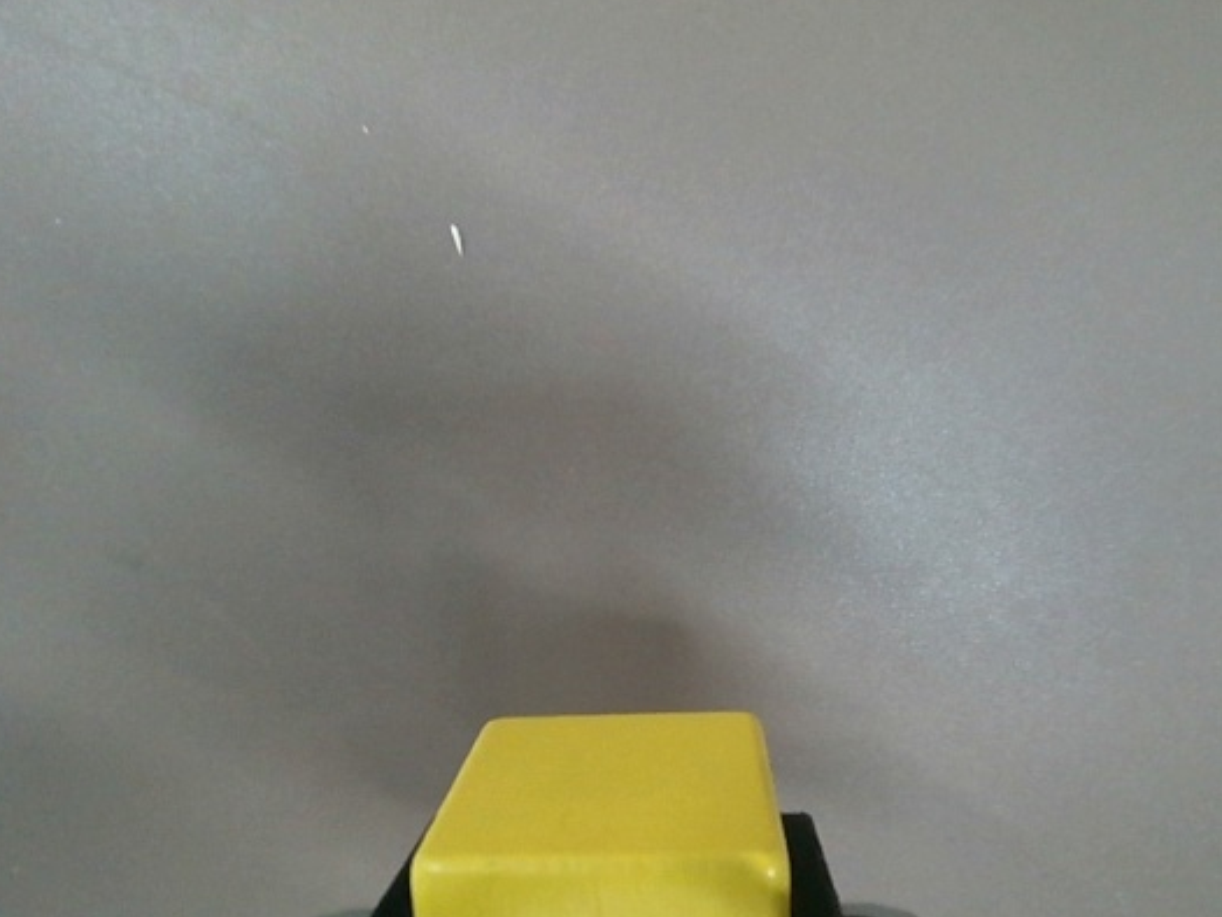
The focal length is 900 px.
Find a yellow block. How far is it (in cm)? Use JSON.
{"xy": [599, 864], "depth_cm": 11.7}
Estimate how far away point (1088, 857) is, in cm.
21.7
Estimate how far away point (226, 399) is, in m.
0.207
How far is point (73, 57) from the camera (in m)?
0.199
